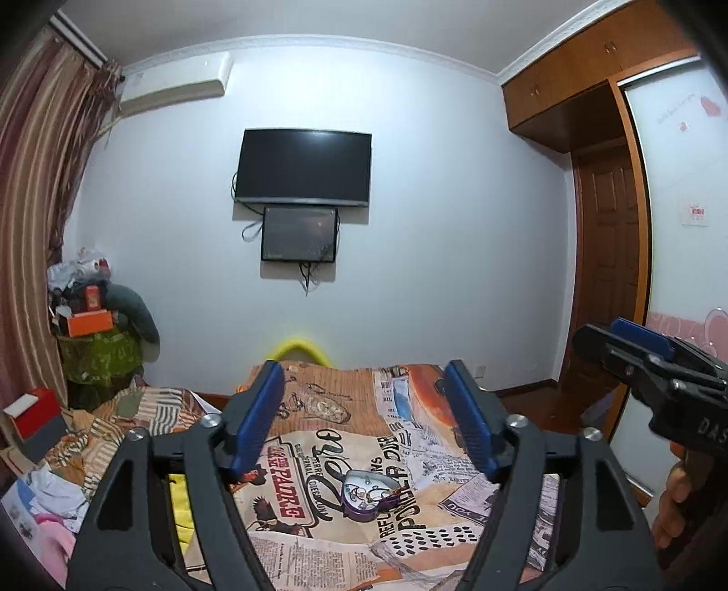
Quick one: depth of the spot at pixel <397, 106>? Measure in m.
About 1.469 m.

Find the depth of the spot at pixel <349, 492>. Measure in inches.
About 14.5 in.

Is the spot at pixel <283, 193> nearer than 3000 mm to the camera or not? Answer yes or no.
Yes.

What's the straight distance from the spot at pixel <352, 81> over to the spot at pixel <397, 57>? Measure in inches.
About 16.8 in.

